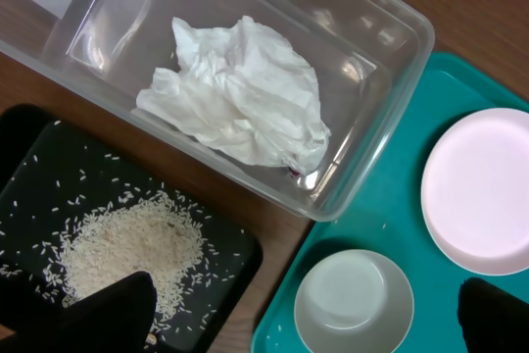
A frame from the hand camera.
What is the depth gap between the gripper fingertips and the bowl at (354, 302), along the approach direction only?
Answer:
About 18.8 centimetres.
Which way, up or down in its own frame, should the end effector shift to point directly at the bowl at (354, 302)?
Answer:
Move the gripper down.
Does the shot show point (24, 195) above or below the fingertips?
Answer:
Point (24, 195) appears above the fingertips in the shot.
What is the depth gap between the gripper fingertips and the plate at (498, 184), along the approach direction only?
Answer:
About 26.1 centimetres.
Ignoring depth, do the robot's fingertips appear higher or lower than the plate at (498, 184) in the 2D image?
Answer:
The robot's fingertips are lower in the 2D image.
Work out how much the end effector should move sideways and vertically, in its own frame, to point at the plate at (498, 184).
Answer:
Shift 22.4 centimetres right and 10.0 centimetres down.
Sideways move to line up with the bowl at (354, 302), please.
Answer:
Around 5.2 centimetres right.
